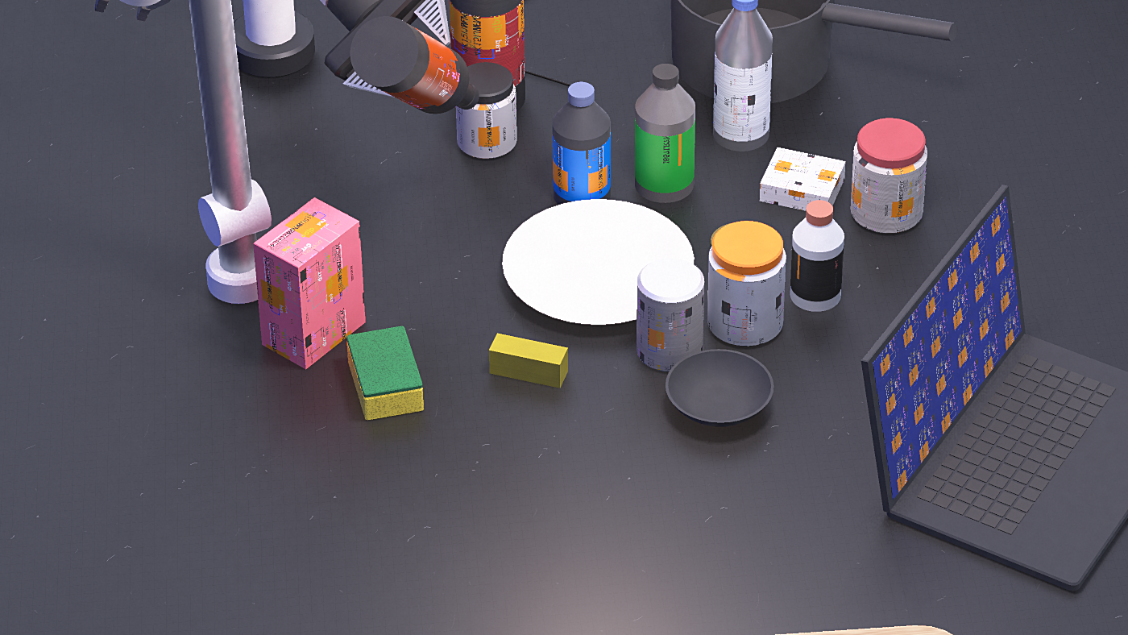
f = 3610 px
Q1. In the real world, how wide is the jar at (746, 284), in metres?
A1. 0.08

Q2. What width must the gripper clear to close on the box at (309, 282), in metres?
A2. 0.12

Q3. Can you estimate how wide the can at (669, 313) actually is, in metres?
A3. 0.07

